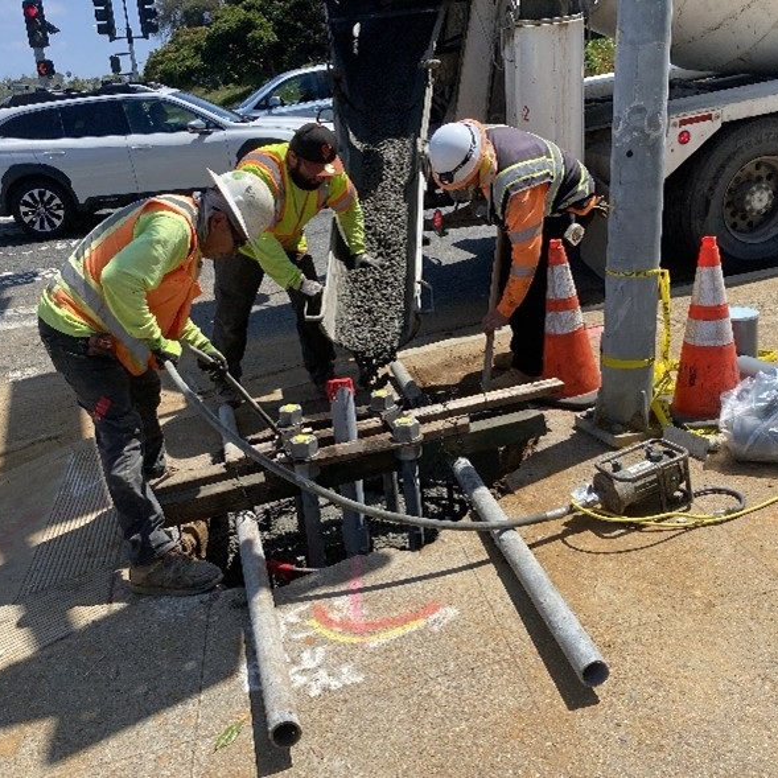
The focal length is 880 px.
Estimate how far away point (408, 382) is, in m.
4.938
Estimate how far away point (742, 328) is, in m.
4.645
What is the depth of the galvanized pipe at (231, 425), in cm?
479.3
